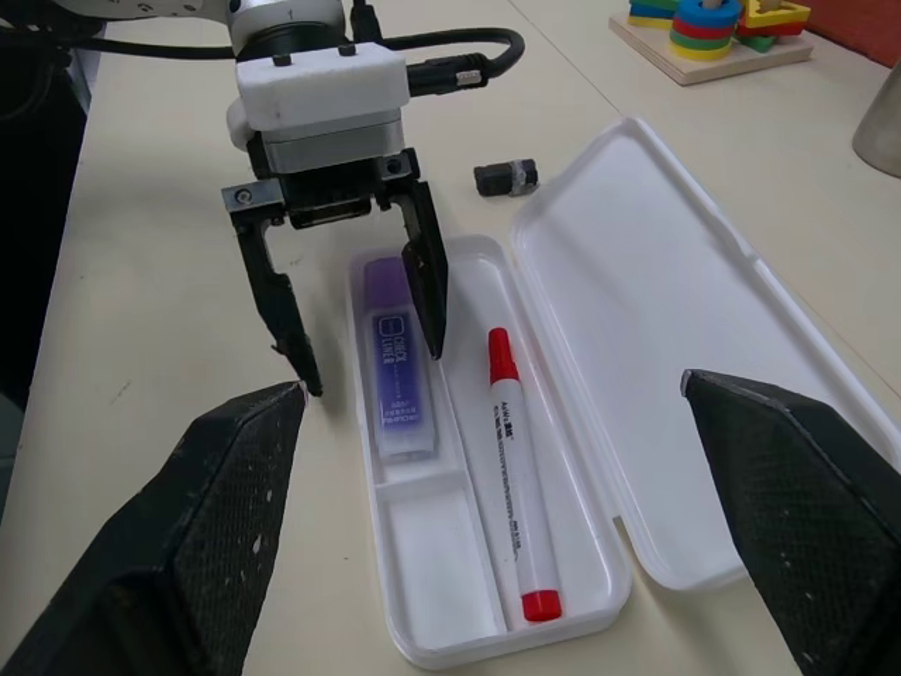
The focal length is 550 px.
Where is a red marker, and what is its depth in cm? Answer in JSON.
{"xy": [514, 469], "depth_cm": 24.5}
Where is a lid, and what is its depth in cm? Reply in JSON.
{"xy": [677, 352], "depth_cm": 21.8}
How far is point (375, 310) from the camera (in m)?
0.290
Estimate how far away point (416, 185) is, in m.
0.234
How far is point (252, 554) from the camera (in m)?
0.075
